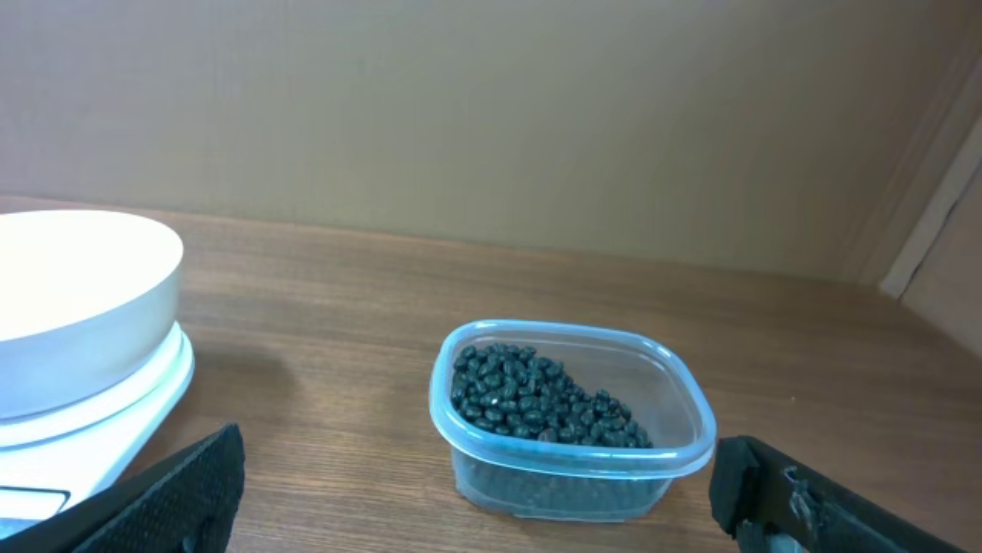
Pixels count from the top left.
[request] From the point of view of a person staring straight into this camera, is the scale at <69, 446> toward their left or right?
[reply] Right.
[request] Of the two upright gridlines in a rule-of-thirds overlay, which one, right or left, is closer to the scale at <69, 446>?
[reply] Left.
